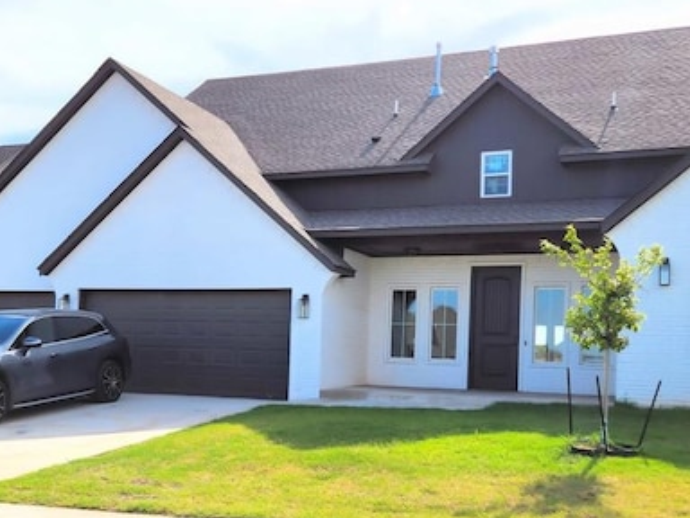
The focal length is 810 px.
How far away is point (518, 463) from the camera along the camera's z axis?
8464 mm

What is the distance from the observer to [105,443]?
10.7 meters

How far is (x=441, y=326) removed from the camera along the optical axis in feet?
55.9

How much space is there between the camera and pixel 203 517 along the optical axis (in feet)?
22.7

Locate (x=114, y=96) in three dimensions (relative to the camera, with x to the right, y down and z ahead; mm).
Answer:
(-5250, -3692, 18892)

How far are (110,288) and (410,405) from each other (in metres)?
7.08

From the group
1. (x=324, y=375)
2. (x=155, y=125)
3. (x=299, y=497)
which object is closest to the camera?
(x=299, y=497)

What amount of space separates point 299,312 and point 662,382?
646cm

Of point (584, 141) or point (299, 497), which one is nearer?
point (299, 497)

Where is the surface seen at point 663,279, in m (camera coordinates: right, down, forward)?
(5.13, 0.33, 12.90)

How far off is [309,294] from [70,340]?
4.23 m

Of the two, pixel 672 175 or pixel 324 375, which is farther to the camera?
pixel 324 375

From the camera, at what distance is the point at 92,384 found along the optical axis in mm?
14264

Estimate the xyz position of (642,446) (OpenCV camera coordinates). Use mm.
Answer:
(3470, 2190, 9281)

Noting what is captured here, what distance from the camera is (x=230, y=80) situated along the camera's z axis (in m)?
23.3

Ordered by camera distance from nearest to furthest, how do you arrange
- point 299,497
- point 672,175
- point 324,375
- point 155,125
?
point 299,497
point 672,175
point 324,375
point 155,125

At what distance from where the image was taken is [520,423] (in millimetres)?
11075

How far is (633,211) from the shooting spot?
1314 centimetres

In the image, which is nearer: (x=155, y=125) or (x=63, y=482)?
(x=63, y=482)

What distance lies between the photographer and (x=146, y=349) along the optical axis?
16574 mm

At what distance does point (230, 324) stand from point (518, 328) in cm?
575

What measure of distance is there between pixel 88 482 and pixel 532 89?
13.7 meters

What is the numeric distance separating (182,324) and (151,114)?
17.0 ft
